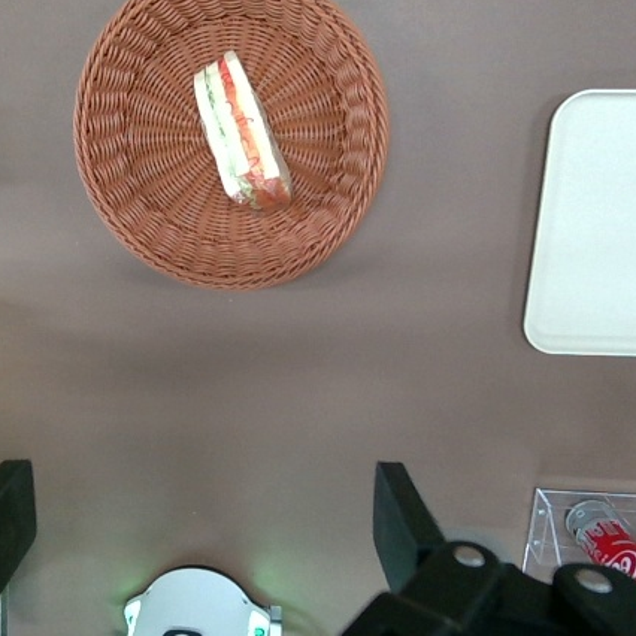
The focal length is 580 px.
Q1. Locate the sandwich and estimate the distance from the camera (cm). Answer missing if you can't see it.
A1. (239, 132), 49.1 cm

